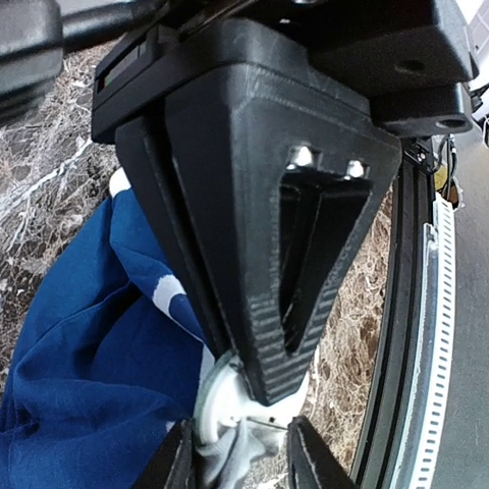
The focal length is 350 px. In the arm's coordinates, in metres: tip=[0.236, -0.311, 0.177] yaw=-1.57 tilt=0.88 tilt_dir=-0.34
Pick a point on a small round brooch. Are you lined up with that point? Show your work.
Small round brooch: pixel (217, 402)
Where the gripper would land if lowered vertically: (242, 431)
Gap right in the image ≈ -0.012 m
Gap up in the image ≈ 0.009 m
Image right, in the arm's axes = (cos(yaw), sin(yaw)) = (cos(-1.57), sin(-1.57)) = (0.001, -1.000)
Image up, in the arm's axes = (-sin(yaw), cos(yaw)) = (1.000, 0.001)
Move = gap right × image right + gap up × image up = -0.012 × (0.001, -1.000) + 0.009 × (1.000, 0.001) = (0.009, 0.012) m
Target = tip + move = (0.236, -0.311) + (0.009, 0.012) = (0.245, -0.299) m
Distance to move = √(0.009² + 0.012²) = 0.015 m
Lined up (within 0.02 m)? 0.015 < 0.02, so yes
